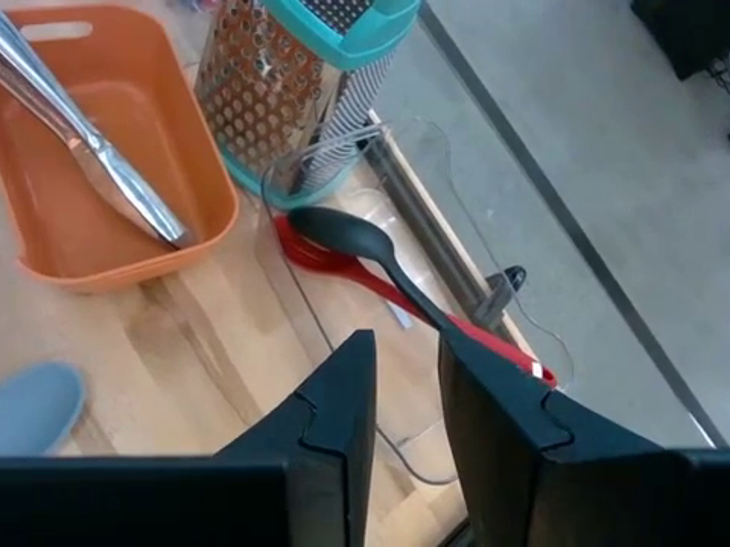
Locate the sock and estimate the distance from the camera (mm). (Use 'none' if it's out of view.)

none

How much distance lies between pixel (689, 248) and pixel (700, 357), point to point in mm? Number only.

449

At which pixel can you see a black spoon, and how far away, in mm? (Use 'none' if it's out of view.)

(352, 242), 401 mm

Pixel (104, 306) vs pixel (438, 266), which is nearer the lens?

pixel (104, 306)

